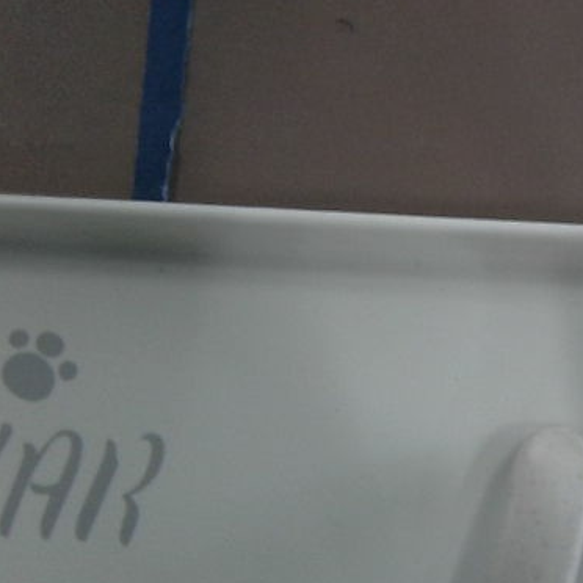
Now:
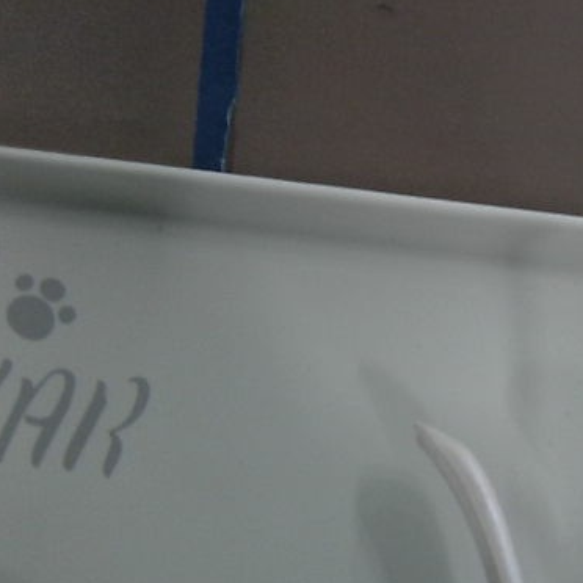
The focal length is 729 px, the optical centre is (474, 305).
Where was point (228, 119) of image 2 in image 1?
[171, 144]
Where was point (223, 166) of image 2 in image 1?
[165, 195]
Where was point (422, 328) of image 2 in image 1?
[381, 374]
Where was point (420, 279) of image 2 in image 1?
[380, 321]
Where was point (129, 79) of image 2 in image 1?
[64, 99]
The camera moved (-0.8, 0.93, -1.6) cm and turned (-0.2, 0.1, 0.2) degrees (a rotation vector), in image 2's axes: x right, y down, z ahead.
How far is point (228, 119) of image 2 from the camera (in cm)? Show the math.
Match in image 1: (171, 144)
Lens distortion: small
With the camera's turn undone = (171, 144) rotated by (0.2, -0.1, -0.2) degrees = (169, 142)
Shift in x = 169 - 228 = -59 px
Pixels from centre = 169 - 474 = -305 px
Depth = (focal length * move right - pixels from centre * move ahead) / shift = (729 * (-0.8) - (-305) * (-1.6)) / (-59) = (-583.2 - 488) / (-59) = -1071.2 / (-59) = 18.2 cm
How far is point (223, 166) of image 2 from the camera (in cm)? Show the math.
Match in image 1: (165, 195)
Lens distortion: small
With the camera's turn undone = (165, 195) rotated by (0.2, -0.1, -0.2) degrees = (163, 193)
Shift in x = 163 - 223 = -60 px
Pixels from centre = 163 - 474 = -311 px
Depth = (focal length * move right - pixels from centre * move ahead) / shift = (729 * (-0.8) - (-311) * (-1.6)) / (-60) = (-583.2 - 497.6) / (-60) = -1080.8 / (-60) = 18.0 cm
